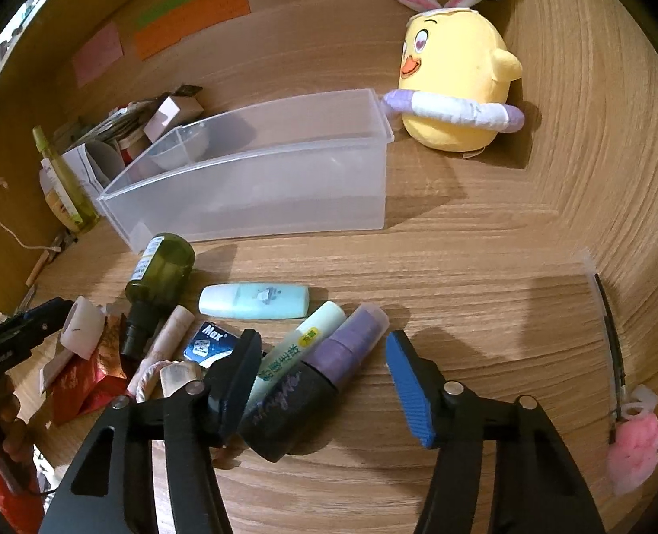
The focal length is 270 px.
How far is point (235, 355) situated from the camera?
0.298 feet

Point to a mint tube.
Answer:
(253, 300)

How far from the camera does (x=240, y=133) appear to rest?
11.21 inches

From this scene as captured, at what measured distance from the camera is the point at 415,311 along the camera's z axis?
5.79 inches

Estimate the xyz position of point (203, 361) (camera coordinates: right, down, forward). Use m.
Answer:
(-0.072, 0.054, 0.134)

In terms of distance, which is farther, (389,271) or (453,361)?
(389,271)

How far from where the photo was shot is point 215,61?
286 millimetres

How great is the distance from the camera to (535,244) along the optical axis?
6.41 inches

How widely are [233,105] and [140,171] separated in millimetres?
201

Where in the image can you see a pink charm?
[634, 446]

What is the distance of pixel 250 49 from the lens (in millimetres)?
277

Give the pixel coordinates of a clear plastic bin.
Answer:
(258, 173)

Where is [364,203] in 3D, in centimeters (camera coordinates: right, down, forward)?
(2.4, -4.3, 17.8)

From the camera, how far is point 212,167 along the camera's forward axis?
15.8cm

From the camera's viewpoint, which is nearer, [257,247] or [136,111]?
[257,247]

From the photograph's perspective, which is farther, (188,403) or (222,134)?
(222,134)

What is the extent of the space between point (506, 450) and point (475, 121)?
0.745 ft

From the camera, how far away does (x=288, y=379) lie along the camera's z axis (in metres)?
0.106

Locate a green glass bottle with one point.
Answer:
(158, 282)

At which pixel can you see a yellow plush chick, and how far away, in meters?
(451, 91), 0.182 meters

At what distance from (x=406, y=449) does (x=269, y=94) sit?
0.435 meters

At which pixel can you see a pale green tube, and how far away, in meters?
(297,350), 0.124 meters

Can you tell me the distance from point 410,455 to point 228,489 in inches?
3.56
